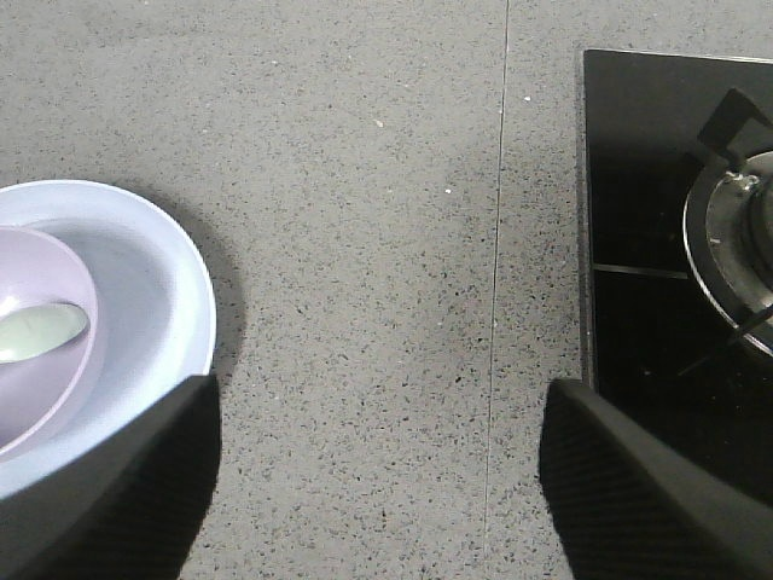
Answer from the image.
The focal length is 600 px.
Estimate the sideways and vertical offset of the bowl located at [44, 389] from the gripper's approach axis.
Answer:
Go 196 millimeters to the left and 117 millimeters down.
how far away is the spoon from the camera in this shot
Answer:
Maybe 337 millimeters.
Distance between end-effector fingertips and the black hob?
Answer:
Approximately 418 millimeters.
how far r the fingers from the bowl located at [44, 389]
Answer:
Around 304 millimeters, I'd say.
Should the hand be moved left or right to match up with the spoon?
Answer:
Left, no doubt.
